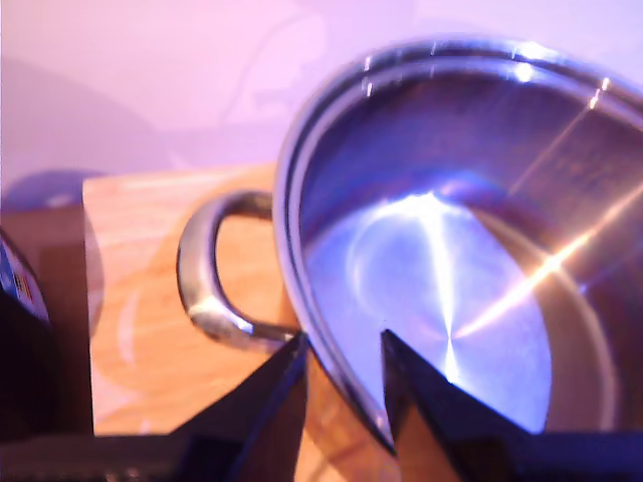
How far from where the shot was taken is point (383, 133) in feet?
0.795

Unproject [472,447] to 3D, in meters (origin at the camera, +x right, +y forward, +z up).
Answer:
(0.020, 0.067, -0.029)

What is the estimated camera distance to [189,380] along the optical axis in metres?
0.238

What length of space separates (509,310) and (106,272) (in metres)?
0.247

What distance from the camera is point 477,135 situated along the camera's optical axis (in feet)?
0.895

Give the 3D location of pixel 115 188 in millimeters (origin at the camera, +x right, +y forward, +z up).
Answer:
(-139, 291, 40)

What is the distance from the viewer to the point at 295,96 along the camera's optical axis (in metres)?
0.419

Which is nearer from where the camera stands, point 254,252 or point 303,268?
point 303,268

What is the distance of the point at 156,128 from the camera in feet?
1.306

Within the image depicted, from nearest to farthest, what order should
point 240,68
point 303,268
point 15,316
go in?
point 303,268
point 15,316
point 240,68

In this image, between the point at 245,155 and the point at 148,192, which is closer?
the point at 148,192

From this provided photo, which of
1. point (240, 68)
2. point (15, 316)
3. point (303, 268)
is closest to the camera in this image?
point (303, 268)

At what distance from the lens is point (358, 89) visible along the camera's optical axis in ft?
0.652

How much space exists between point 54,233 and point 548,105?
15.78 inches

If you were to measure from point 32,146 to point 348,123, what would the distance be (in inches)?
12.17

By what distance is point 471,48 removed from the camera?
22.7 cm

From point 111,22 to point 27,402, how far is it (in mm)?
256

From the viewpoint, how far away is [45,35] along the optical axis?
313mm

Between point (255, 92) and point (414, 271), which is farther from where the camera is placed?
point (255, 92)

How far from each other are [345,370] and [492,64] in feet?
0.599

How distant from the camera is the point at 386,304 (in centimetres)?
27.7

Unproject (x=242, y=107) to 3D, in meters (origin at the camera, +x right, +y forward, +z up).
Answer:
(-0.081, 0.409, 0.128)

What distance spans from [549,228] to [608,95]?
0.089m
